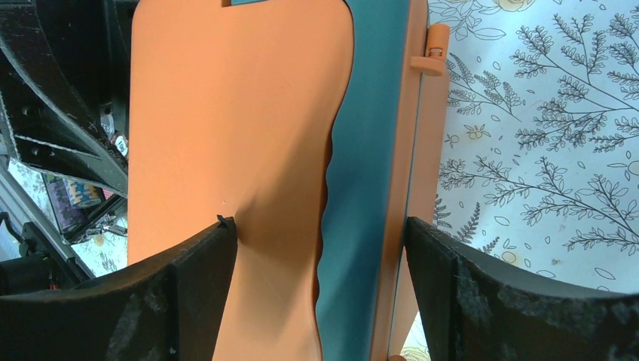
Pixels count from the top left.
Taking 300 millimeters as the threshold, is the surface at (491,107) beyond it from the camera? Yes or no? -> no
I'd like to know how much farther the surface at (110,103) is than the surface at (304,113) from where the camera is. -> 119 millimeters
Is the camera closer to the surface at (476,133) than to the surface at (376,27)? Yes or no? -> no
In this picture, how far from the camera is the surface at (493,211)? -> 237 millimeters
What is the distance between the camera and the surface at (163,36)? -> 158 millimeters
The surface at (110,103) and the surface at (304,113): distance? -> 197 millimeters
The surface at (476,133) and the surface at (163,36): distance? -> 210 millimeters
